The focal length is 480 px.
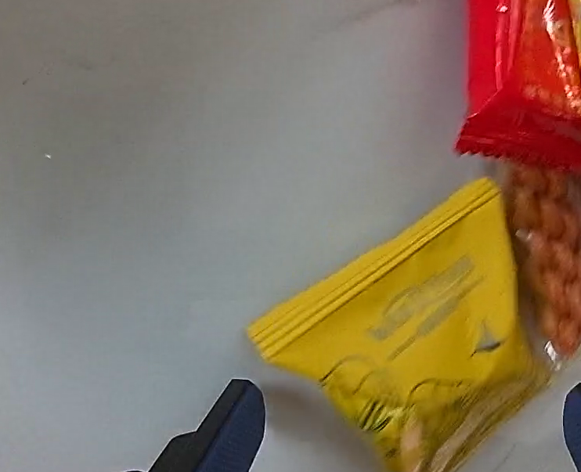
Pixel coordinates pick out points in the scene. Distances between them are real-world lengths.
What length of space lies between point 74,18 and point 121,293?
0.078 meters

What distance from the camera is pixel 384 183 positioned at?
0.151 meters

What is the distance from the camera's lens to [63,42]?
0.115 m

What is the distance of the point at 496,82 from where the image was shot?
0.126 metres

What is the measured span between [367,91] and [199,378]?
10.2cm

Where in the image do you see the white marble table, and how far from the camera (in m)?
[59, 120], 0.119 m

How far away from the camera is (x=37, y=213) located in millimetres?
122

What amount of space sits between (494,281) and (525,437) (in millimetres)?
104

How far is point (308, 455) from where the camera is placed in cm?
16.1

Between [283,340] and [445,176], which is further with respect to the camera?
[445,176]

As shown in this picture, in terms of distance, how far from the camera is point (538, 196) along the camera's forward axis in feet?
0.516

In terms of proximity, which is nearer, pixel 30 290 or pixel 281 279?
pixel 30 290

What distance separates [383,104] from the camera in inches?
5.75

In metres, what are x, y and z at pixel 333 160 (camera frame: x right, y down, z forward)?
(0.013, -0.023, 0.145)

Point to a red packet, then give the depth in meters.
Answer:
(514, 18), 0.125 meters

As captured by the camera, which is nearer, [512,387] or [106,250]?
[106,250]

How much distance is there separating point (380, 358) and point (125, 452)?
0.291ft

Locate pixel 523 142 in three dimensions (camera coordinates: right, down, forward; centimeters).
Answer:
(7.2, -3.1, 13.7)

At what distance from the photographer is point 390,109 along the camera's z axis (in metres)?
0.147

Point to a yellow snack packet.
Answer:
(412, 347)
